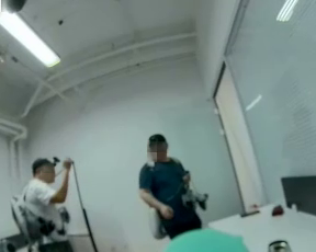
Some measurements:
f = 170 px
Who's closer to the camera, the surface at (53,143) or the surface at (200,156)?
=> surface at (200,156)
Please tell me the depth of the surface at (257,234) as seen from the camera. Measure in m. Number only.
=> 0.65
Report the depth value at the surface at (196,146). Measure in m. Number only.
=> 2.45
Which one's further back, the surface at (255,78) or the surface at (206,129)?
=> surface at (206,129)
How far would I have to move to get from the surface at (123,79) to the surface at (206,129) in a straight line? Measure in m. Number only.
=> 1.98
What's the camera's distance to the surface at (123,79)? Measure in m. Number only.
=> 3.48
